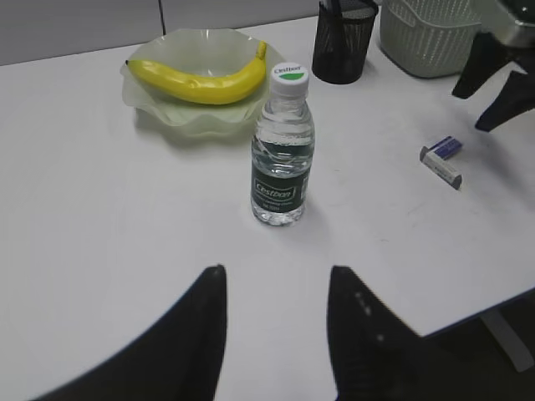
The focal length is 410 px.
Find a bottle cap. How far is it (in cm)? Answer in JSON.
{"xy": [288, 75], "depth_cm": 32.1}
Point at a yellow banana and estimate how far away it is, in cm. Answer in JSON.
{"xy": [194, 88], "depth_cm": 53.3}
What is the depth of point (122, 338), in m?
0.349
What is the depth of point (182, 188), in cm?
46.2
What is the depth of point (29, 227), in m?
0.419
